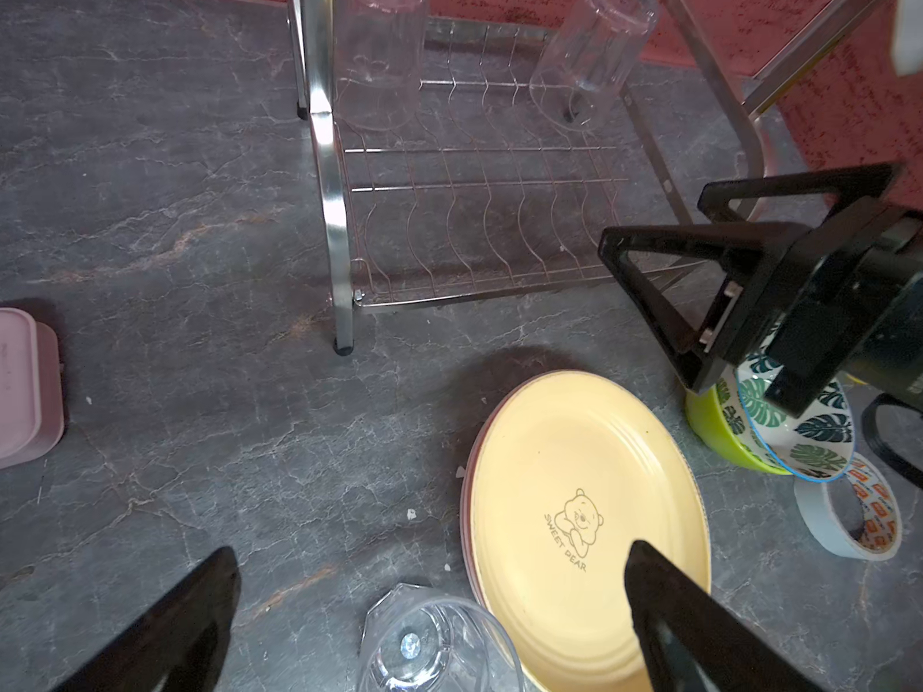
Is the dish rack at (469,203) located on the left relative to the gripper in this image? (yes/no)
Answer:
no
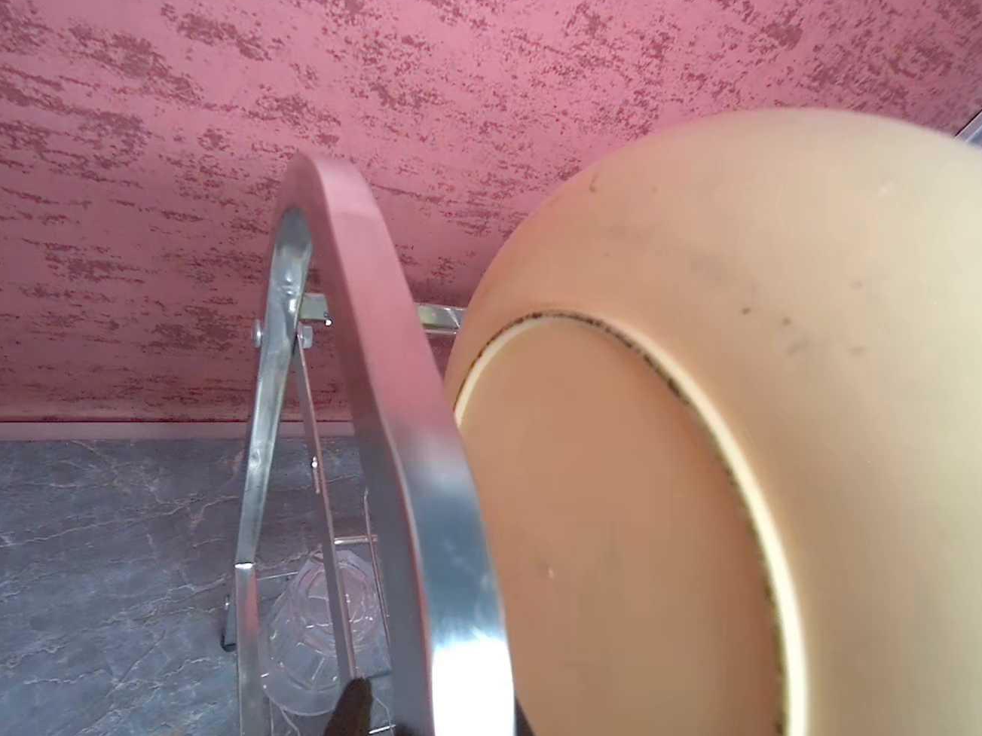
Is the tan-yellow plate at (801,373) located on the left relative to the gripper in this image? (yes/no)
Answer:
no
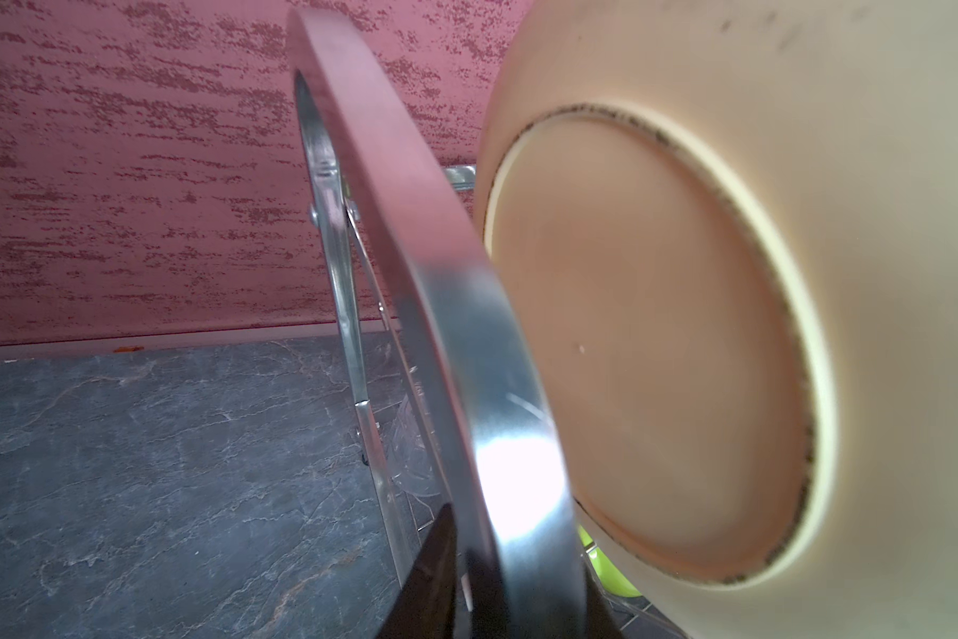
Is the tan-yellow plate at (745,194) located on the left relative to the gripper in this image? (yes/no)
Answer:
no
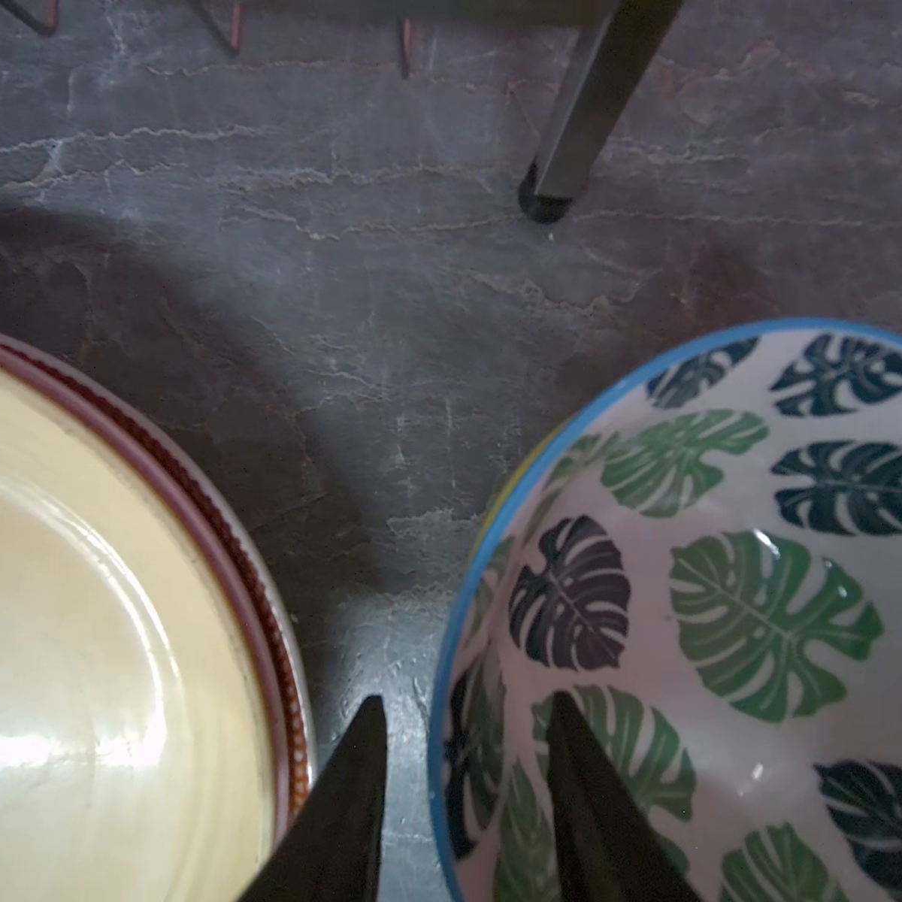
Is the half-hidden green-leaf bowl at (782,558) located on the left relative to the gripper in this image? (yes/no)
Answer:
no
